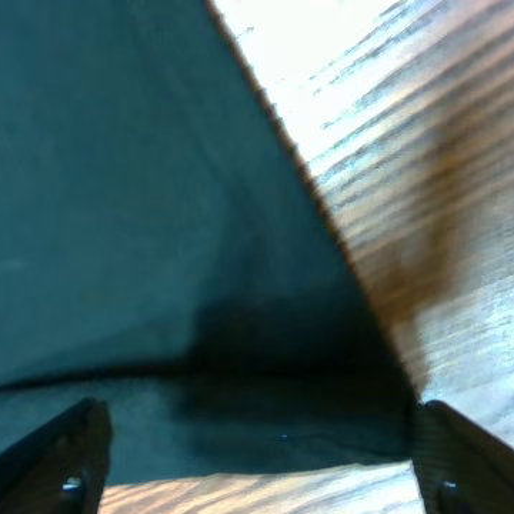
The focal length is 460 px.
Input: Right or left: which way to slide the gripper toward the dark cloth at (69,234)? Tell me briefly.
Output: Confirmed: left.
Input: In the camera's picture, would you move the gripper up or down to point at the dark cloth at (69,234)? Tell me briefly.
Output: Direction: up.
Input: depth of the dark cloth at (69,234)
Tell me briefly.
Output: 13.1cm from the camera.
